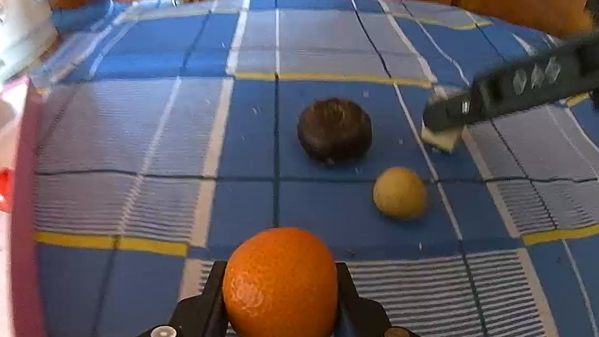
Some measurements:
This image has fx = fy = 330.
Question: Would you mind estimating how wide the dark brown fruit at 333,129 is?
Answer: ~1.7 inches.

